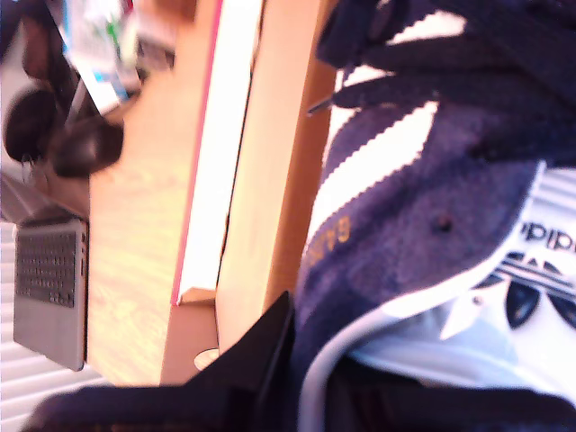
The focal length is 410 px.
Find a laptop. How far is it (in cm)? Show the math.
Pixel: (49, 280)
Edges: (43, 194), (54, 361)
Apparent size = √((54 - 43)² + (361 - 194)²) = 167 px
Physical size ≈ 29.8 cm
Depth = focal length × physical size / apparent size = 410 × 29.8 / 167 = 73.2 cm
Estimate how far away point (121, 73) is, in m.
0.522
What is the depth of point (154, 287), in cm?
50.6
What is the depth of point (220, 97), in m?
0.387
